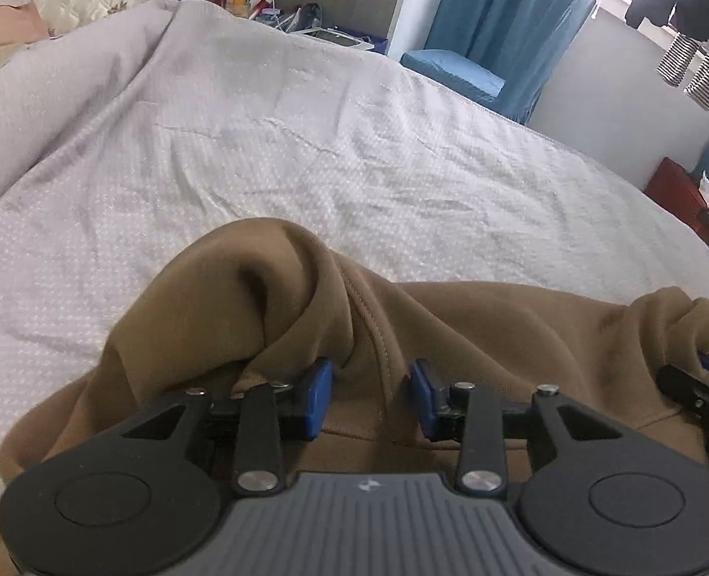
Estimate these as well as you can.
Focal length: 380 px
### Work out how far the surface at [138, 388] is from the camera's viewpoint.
About 11.0 centimeters.

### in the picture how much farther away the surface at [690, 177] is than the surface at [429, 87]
Just about 93.2 centimeters.

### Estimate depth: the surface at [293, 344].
Somewhere near 12.8 centimeters.

